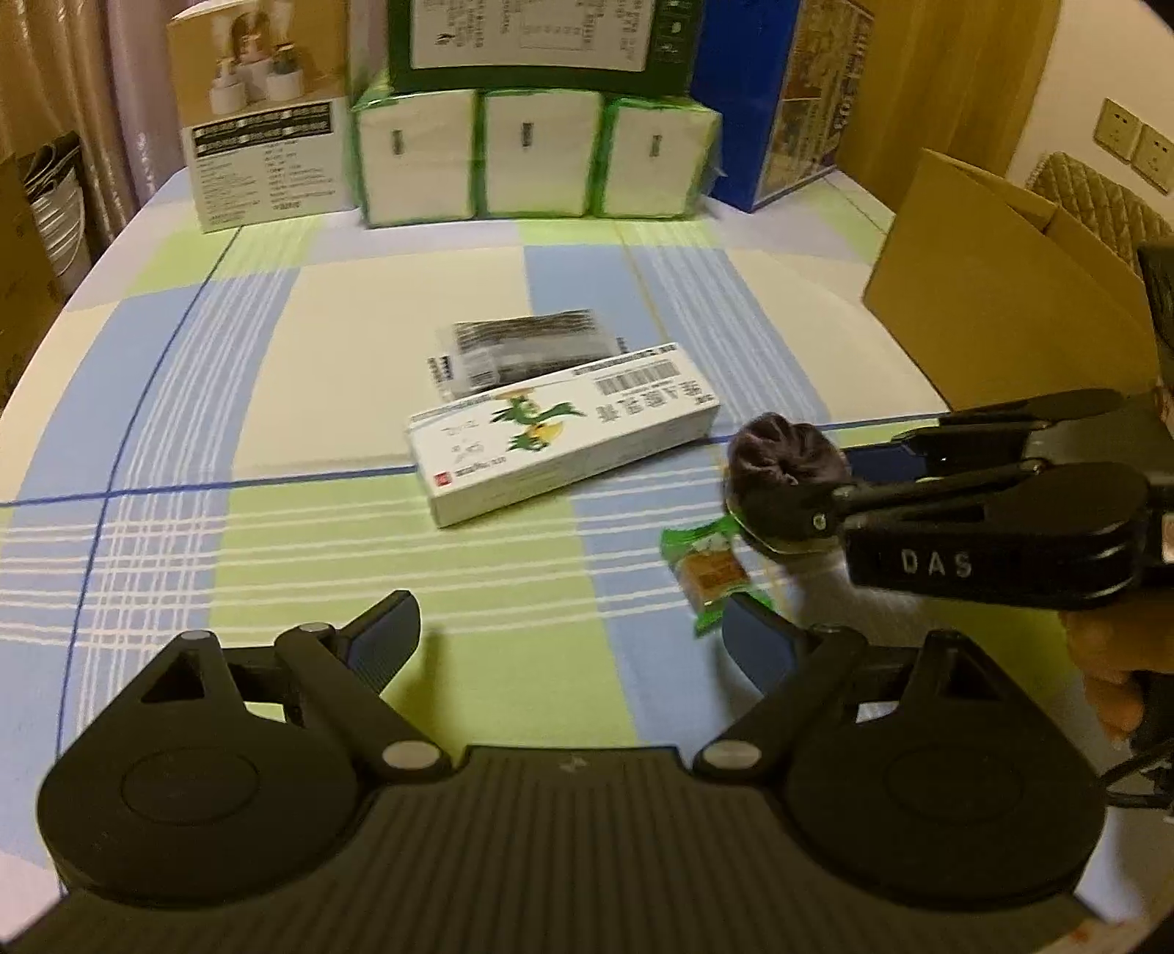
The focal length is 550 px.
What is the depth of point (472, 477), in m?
0.19
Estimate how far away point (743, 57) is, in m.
0.33
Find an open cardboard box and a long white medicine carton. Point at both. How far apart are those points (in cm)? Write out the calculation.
Open cardboard box: at (990, 293), depth ~ 23.7 cm
Long white medicine carton: at (565, 434), depth ~ 20.9 cm
Gap across the image ~ 25.9 cm
Depth gap = 23.7 - 20.9 = 2.8 cm
Total distance = sqrt(gap across the image**2 + depth gap**2) = sqrt(25.9**2 + 2.8**2) = 26.1 cm
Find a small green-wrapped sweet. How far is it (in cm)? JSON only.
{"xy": [704, 569], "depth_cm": 19.4}
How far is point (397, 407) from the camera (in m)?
0.24
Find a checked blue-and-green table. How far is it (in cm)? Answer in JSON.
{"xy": [219, 382], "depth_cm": 24.0}
